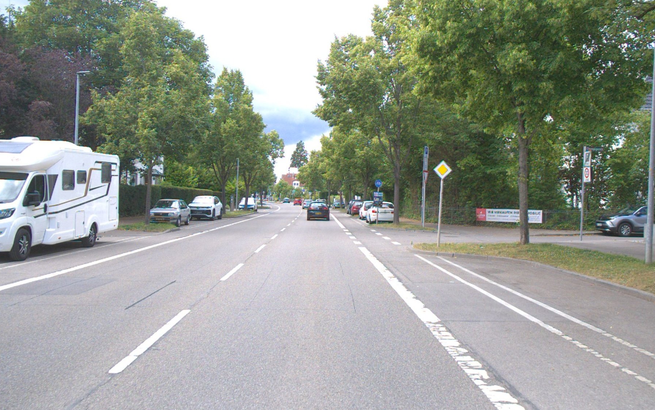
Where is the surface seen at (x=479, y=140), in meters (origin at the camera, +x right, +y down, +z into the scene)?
(8.89, -3.61, 34.14)

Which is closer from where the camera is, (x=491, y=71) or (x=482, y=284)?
(x=482, y=284)

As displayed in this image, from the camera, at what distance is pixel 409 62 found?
19.7m

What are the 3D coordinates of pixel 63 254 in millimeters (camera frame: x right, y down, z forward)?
(-7164, 1272, 16038)

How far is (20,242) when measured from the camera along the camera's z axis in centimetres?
1386

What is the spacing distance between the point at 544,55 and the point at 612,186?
17182 millimetres

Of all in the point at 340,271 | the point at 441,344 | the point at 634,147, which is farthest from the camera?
the point at 634,147

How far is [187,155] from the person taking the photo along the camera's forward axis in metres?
40.8

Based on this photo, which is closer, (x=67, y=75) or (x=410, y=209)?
(x=67, y=75)

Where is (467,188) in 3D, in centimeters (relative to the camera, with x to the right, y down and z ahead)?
(879, -96, 3675)

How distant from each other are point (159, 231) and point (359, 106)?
38.1ft

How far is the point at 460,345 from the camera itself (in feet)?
21.2

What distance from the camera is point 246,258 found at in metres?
15.4

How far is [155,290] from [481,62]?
38.6 feet

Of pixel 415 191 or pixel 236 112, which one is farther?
pixel 236 112

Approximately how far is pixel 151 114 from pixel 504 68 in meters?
16.0

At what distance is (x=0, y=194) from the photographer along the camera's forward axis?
49.7 feet

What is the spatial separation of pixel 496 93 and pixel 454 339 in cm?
1282

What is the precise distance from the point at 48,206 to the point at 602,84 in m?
15.5

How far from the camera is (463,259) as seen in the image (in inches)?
628

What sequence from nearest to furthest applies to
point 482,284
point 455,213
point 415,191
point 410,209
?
point 482,284
point 455,213
point 415,191
point 410,209

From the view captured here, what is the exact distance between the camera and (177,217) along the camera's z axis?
3083cm

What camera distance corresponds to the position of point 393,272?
42.1 feet
